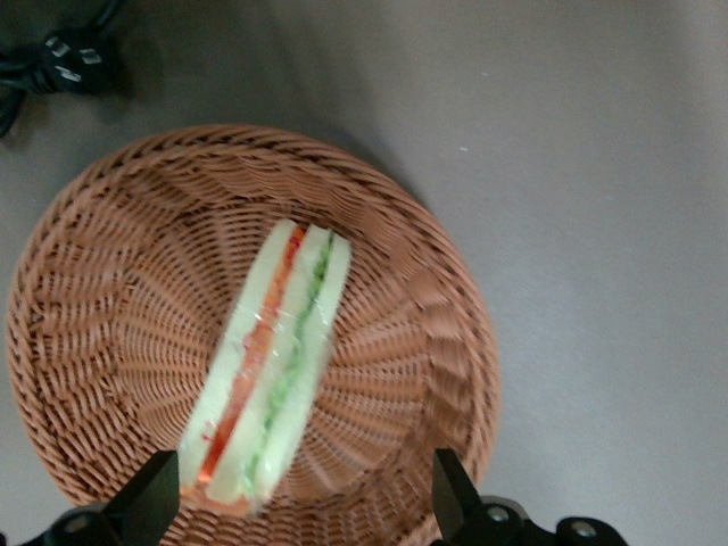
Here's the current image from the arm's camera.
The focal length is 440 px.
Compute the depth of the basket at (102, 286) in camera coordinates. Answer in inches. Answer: 11.1 in
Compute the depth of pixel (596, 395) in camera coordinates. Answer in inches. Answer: 11.1 in
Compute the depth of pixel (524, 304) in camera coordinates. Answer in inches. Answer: 10.8 in
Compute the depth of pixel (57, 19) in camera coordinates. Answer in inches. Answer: 10.4 in
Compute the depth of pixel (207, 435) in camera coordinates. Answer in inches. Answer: 7.3 in
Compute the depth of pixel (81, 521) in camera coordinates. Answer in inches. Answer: 4.0 in
